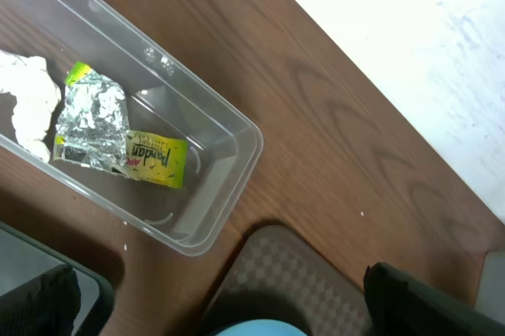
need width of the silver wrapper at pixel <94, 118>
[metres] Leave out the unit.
0.062
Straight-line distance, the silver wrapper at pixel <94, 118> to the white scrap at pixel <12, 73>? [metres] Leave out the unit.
0.073
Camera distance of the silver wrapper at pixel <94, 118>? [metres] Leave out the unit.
0.290
